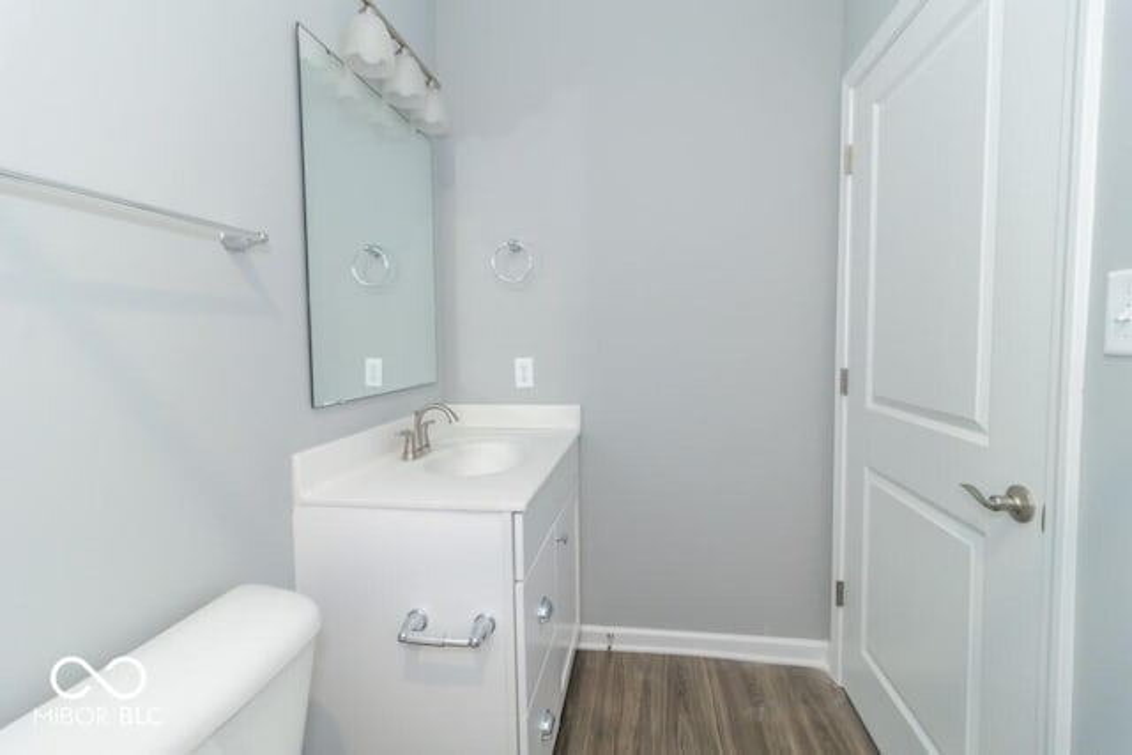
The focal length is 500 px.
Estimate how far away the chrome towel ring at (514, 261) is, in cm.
191.3
